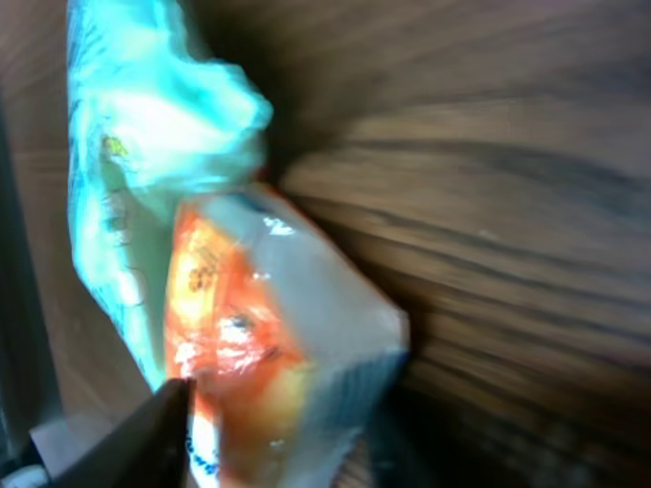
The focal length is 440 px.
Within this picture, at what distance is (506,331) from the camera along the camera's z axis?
78 millimetres

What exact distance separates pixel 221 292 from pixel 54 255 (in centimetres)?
25.6

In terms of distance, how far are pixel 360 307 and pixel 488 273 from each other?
0.023 metres

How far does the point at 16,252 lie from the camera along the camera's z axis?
363mm

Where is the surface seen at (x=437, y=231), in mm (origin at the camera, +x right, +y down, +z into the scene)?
(20, -2, 83)

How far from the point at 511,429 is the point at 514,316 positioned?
21 millimetres

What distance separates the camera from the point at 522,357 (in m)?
0.077

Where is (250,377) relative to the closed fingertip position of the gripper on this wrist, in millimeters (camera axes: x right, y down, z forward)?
(-4, -10, -15)

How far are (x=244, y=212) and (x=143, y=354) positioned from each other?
0.053 metres

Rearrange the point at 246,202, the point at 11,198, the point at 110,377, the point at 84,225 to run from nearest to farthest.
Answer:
the point at 246,202 < the point at 84,225 < the point at 110,377 < the point at 11,198

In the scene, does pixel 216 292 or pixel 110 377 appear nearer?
pixel 216 292

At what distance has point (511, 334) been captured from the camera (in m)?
0.077

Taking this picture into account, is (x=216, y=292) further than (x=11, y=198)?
No

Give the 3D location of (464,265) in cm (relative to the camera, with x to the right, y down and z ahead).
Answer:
(2.4, 0.4, 8.1)

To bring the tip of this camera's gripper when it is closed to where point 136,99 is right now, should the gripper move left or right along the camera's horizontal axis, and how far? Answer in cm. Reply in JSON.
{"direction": "left", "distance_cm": 2.6}

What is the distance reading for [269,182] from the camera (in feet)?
0.369

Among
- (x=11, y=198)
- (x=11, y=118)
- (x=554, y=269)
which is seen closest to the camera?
(x=554, y=269)

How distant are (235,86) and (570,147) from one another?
0.173 ft

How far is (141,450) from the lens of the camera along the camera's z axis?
0.208 ft

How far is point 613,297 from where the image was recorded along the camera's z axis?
0.066 m

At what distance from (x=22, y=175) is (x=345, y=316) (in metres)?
0.330

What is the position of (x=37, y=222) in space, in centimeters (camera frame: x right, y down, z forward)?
(-20.9, -1.5, 29.9)

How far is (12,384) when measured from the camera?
0.359 metres

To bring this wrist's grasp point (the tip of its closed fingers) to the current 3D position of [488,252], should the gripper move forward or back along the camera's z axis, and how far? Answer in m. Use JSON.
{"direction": "back", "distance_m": 0.017}

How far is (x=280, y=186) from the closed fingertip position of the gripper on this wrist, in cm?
5.1

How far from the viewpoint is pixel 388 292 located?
0.093m

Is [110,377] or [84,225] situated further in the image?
[110,377]
